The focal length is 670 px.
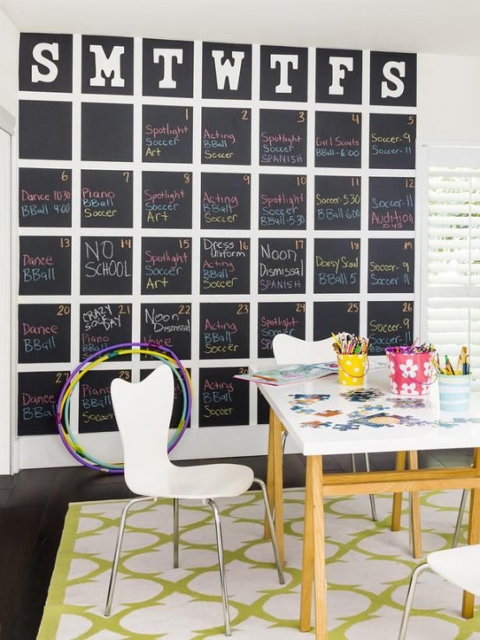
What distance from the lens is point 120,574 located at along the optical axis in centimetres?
258

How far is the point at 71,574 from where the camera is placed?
2.56 meters

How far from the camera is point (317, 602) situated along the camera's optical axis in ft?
6.23

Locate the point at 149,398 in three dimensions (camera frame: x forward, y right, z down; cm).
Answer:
(246, -33, 29)

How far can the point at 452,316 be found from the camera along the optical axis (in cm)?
436

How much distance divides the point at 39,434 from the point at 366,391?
233cm

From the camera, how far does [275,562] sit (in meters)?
2.67

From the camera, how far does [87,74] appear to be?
3.95 m

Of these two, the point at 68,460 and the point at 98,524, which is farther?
the point at 68,460

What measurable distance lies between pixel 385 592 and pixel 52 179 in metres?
2.89

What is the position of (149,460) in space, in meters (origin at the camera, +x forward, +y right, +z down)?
(2.41, -0.33, 0.51)

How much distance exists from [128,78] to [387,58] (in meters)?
1.64

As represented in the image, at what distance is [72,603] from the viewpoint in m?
2.34

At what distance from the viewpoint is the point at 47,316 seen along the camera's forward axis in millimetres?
3977

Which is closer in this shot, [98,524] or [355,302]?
[98,524]

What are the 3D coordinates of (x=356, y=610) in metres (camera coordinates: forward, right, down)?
(2.29, 0.40, 1.00)

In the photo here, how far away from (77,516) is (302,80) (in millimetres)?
2866

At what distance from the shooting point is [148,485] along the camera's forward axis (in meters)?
2.25

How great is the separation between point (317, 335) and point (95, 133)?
1.84m

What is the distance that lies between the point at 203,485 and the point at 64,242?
2.16 meters
